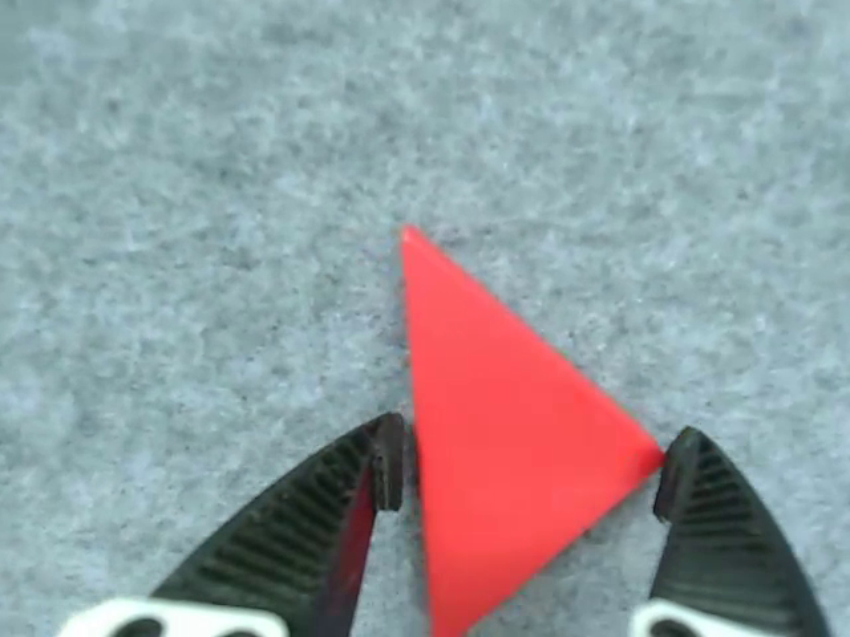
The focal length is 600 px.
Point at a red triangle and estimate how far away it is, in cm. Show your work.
Position in the image: (529, 454)
Endpoints: (417, 433), (628, 416)
Span in pixels = sqrt((628 - 417)**2 + (433 - 416)**2) = 212 px
True span ~ 3.9 cm
Depth = focal length * true span / span in pixels = 600 * 3.9 / 212 = 11.0 cm
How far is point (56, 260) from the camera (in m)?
0.111
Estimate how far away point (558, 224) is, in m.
0.109
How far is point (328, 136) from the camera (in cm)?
10.5
